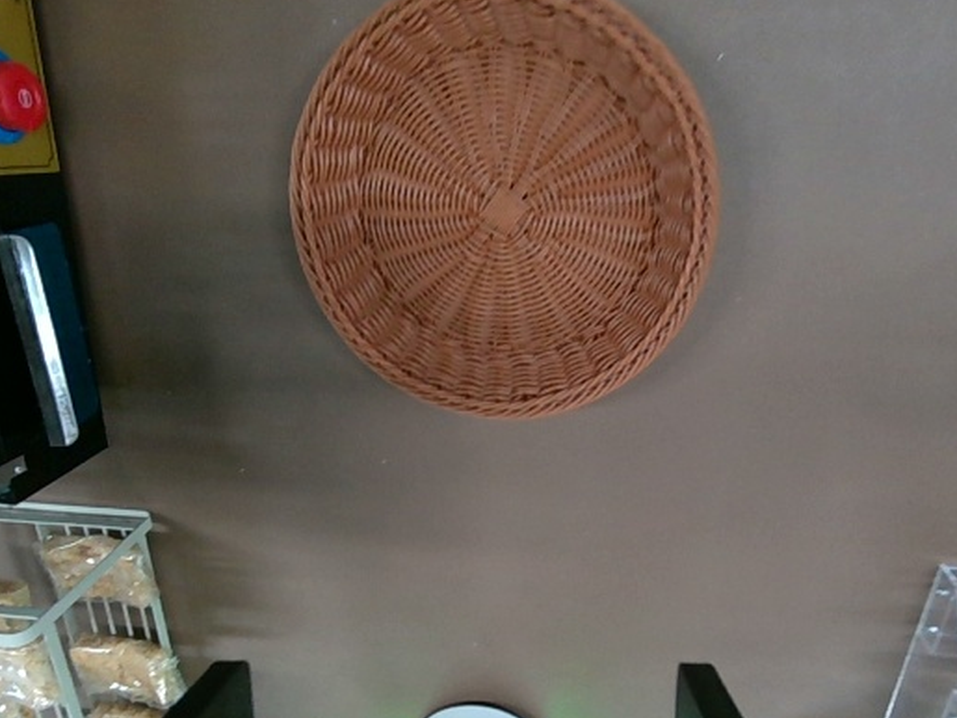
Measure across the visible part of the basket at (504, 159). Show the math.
Real span ≈ 29.0 cm
Edges: (292, 201), (716, 201)
Apparent span = 716 − 292 = 424 px
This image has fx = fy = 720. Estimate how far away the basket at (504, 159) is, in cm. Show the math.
Distance from the camera = focal length × real span / apparent span = 720 × 29.0 / 424 = 49.2 cm
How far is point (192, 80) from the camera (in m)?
0.522
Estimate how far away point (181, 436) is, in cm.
65.1
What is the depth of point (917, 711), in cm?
70.1
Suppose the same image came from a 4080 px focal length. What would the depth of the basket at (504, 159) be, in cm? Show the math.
Distance from the camera = focal length × real span / apparent span = 4080 × 29.0 / 424 = 279.1 cm
